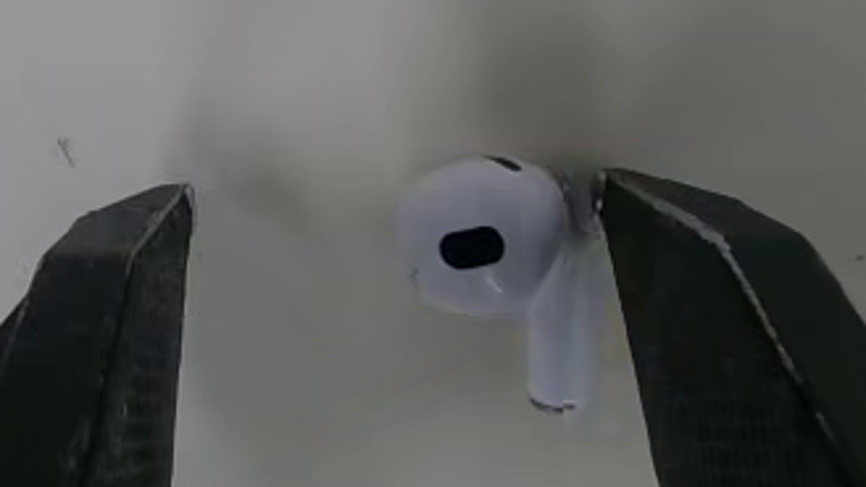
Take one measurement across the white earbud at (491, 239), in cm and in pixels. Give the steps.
True span ~ 2.4 cm
Endpoints: (425, 177), (597, 340)
Span in pixels = sqrt((597 - 425)**2 + (340 - 177)**2) = 237 px
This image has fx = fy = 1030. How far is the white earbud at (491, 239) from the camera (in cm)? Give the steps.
Depth = focal length * true span / span in pixels = 1030 * 2.4 / 237 = 10.4 cm
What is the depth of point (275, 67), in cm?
10.1
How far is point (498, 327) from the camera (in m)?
0.106
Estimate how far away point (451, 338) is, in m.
0.107
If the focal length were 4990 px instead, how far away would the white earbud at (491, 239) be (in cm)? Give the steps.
Depth = focal length * true span / span in pixels = 4990 * 2.4 / 237 = 50.5 cm
